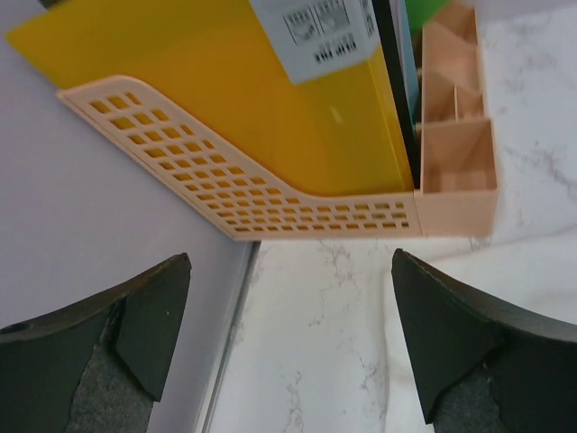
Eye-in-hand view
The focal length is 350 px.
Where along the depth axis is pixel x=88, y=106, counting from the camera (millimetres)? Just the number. 285
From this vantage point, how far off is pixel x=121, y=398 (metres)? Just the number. 0.090
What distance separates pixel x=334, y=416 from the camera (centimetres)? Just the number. 34.1
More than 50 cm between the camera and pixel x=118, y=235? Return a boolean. False
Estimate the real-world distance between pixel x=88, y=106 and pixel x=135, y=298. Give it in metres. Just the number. 0.250
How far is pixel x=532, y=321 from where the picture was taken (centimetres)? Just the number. 7.6
